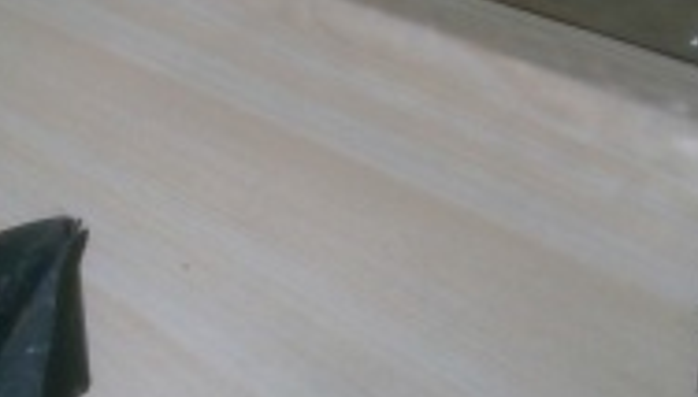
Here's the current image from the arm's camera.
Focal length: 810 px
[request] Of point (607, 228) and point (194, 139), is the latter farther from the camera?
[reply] yes
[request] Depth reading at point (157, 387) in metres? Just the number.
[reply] 0.199
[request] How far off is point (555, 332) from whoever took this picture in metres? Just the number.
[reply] 0.200
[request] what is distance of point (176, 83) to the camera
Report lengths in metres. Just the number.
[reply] 0.292
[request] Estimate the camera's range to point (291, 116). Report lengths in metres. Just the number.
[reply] 0.271
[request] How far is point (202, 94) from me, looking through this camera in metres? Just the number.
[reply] 0.285
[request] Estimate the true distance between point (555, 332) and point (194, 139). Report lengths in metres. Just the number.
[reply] 0.133
